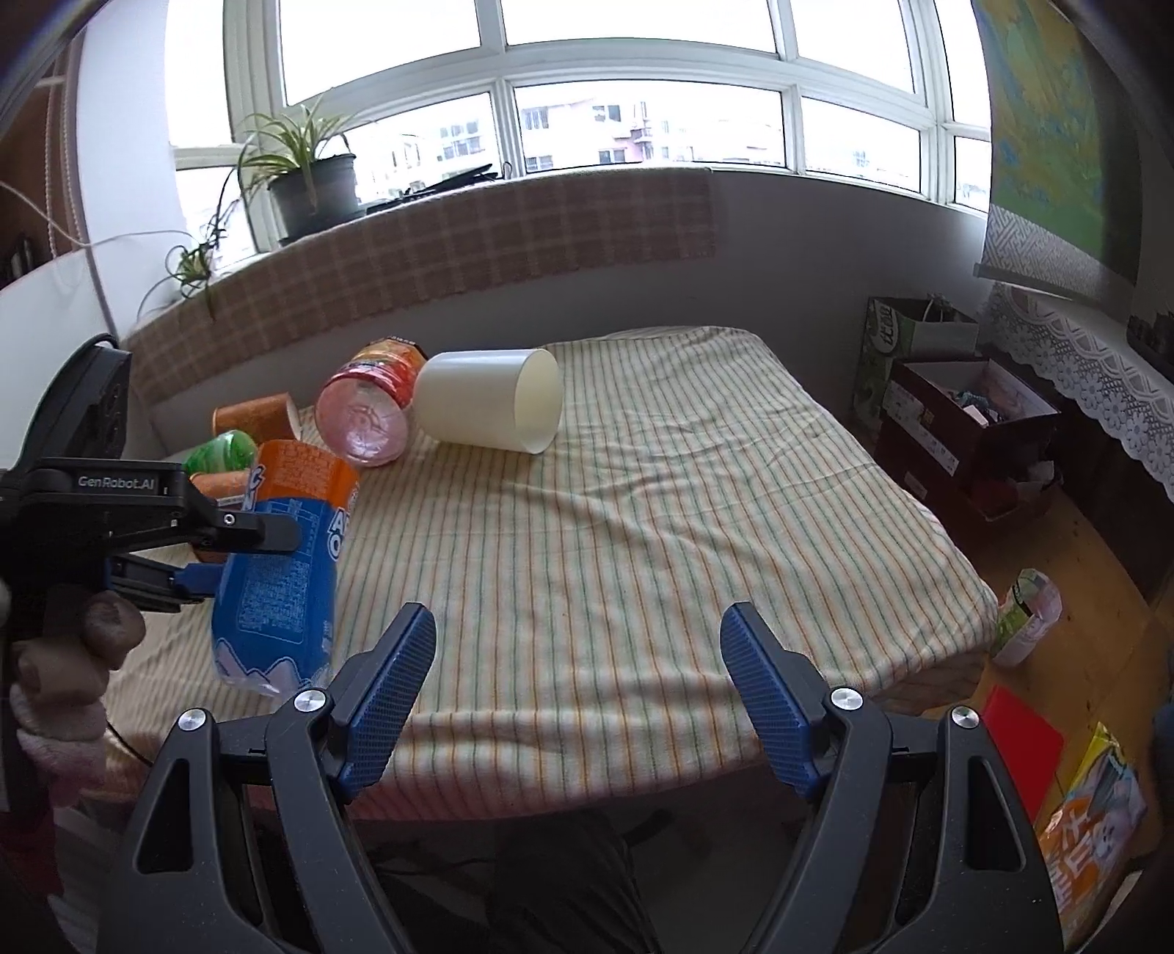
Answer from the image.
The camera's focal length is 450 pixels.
> In image coordinates where y increases downward, which object has the smaller y value: the potted plant @ x=312, y=190 or the white cup @ x=483, y=398? Return JSON.
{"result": "the potted plant"}
> If the white cup @ x=483, y=398 and the potted plant @ x=312, y=190 were towed in a line straight toward the camera, would the potted plant @ x=312, y=190 be in front? Return JSON.
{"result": "no"}
> Would a camera move just long enough to touch the potted plant @ x=312, y=190 be too short to touch the white cup @ x=483, y=398? Return JSON.
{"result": "no"}
> Suppose a fan blew on the potted plant @ x=312, y=190 from the side that faces away from the centre of the picture. Which way would it get pushed, right or left? Return JSON.
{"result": "right"}
